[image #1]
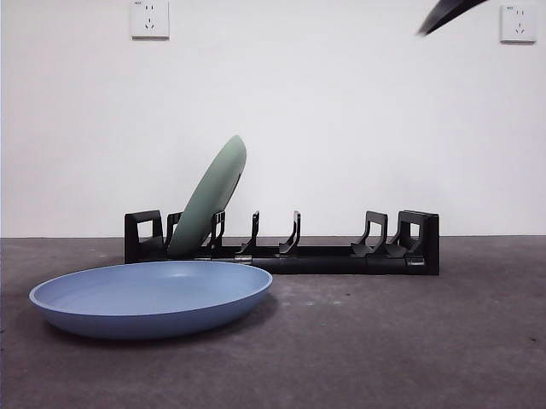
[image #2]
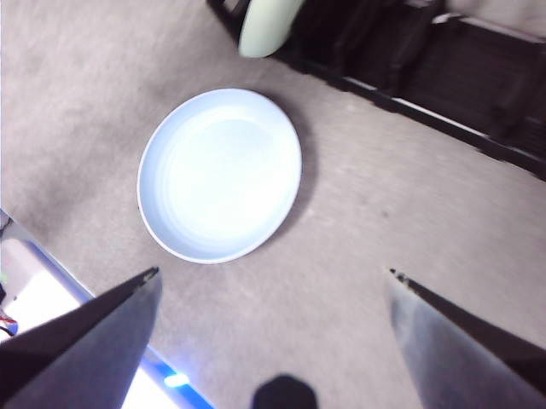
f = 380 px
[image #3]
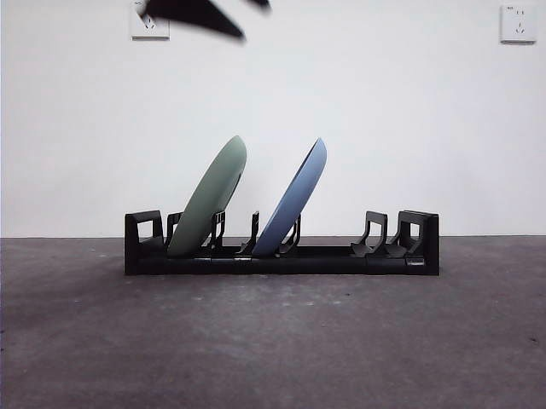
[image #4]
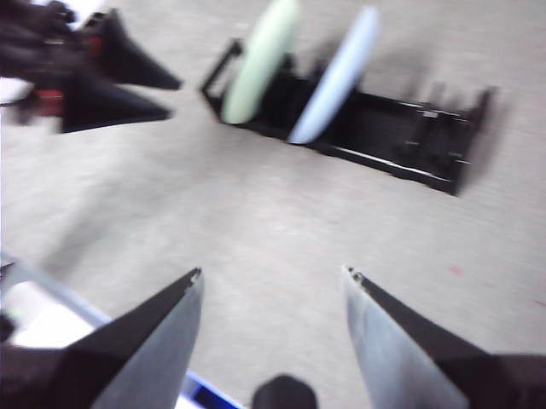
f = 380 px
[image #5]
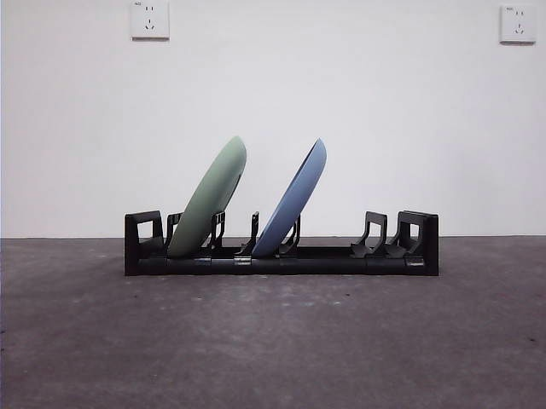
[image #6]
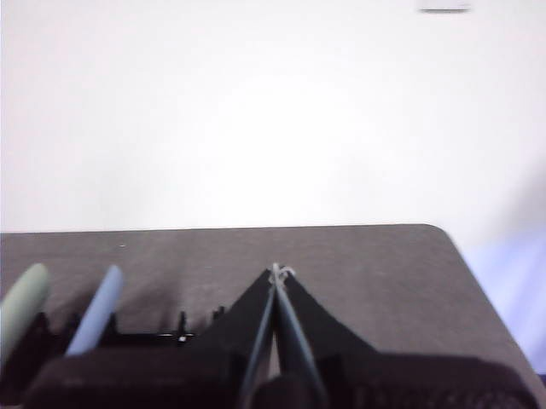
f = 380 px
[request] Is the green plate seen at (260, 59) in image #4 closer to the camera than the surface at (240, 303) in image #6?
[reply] no
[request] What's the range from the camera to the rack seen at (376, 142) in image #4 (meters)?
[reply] about 0.555 m
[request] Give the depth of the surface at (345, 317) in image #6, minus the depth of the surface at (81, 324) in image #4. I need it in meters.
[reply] 0.135 m
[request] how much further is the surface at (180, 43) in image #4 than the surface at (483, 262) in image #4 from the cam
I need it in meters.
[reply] about 0.330 m
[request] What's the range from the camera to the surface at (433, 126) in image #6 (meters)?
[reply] about 0.785 m
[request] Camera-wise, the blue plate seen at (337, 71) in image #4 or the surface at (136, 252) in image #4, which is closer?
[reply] the blue plate seen at (337, 71) in image #4
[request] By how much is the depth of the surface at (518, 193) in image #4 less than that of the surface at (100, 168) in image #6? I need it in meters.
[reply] 0.345 m
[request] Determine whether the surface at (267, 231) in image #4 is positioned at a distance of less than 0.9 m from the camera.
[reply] yes
